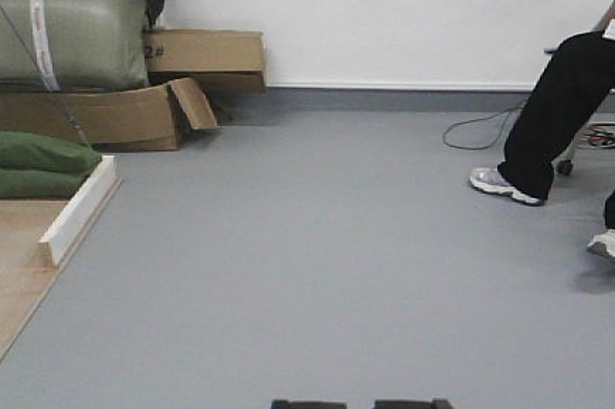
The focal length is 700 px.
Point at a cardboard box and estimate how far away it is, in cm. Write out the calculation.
Location: (226, 58)
Edge pixels: (205, 30), (205, 88)
Size in the image = 88 − 30 = 58 px
Physical size ≈ 23.5 cm
Distance from the camera = focal length × physical size ÷ size in the image = 700 × 23.5 ÷ 58 = 283.6 cm
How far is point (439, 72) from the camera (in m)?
3.245
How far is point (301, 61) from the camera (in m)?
3.211
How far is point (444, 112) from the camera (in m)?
3.346
